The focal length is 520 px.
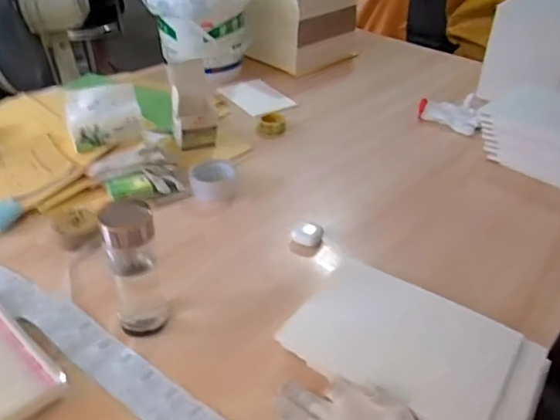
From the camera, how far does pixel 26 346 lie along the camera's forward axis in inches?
25.95

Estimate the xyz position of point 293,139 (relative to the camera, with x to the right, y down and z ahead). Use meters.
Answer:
(0.034, -0.172, 1.274)

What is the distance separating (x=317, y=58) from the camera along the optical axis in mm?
1575

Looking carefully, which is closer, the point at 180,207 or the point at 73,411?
the point at 73,411

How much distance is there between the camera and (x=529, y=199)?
947 millimetres

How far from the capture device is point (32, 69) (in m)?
1.455

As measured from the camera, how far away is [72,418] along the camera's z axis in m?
0.593

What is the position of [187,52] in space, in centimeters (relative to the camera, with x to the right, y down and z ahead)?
(-24.3, -41.3, 137.1)

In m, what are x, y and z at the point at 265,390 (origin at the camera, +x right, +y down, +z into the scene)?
(-0.021, 0.263, 0.763)

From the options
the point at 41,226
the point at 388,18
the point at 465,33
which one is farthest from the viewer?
the point at 388,18

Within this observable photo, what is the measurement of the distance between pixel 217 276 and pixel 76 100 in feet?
1.657

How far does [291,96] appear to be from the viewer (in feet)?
4.487

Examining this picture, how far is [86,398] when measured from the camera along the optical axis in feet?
2.021

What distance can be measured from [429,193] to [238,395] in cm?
55.3

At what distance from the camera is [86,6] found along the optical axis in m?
1.355

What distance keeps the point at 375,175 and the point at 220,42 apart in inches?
22.28

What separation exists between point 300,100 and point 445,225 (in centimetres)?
53.5

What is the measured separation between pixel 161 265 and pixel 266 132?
52.8 centimetres

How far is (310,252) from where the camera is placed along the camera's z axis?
87.7 centimetres

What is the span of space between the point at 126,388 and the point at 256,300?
0.791 ft

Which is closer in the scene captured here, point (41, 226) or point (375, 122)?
point (41, 226)

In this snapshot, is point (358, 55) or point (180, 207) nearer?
point (180, 207)

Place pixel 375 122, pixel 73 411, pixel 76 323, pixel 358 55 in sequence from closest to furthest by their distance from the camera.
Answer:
1. pixel 73 411
2. pixel 76 323
3. pixel 375 122
4. pixel 358 55
